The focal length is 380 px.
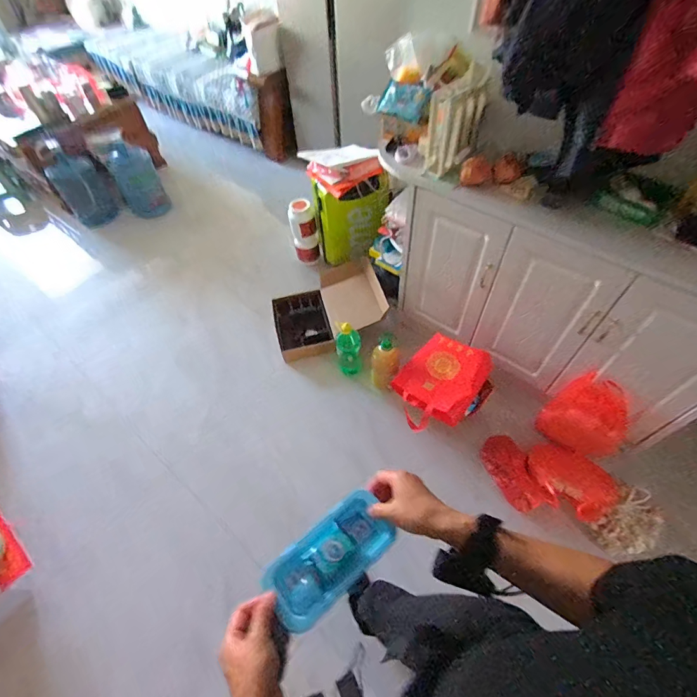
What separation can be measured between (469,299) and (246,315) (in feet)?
3.520

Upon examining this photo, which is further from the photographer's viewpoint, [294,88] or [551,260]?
[294,88]

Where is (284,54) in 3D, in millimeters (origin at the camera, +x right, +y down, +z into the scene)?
(-383, -1747, 2239)

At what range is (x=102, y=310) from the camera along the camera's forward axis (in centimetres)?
224.7

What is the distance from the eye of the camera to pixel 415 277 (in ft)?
5.170

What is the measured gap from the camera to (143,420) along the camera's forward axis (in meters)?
1.675

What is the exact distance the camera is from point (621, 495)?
128.9cm

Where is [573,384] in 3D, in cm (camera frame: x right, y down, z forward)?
(82.4, 13.1, 138.1)

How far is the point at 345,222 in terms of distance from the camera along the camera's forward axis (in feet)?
5.969

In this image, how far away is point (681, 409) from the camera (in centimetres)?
120.6

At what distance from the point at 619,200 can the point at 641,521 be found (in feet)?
3.365

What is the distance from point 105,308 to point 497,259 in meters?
2.199

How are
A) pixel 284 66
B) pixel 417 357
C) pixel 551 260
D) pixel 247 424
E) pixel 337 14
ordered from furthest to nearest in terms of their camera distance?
pixel 284 66
pixel 337 14
pixel 247 424
pixel 417 357
pixel 551 260

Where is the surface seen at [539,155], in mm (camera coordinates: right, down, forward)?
(592, -598, 1167)

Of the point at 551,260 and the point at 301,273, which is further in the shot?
the point at 301,273

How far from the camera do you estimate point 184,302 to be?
2097mm

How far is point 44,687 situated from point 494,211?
1.901 meters

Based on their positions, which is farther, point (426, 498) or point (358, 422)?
point (358, 422)

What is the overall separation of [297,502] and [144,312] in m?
1.377

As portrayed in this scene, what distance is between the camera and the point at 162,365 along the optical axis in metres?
1.809

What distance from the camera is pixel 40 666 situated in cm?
106.8

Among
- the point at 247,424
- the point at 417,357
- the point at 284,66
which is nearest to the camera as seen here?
the point at 417,357

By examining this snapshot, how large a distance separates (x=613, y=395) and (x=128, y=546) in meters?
1.795
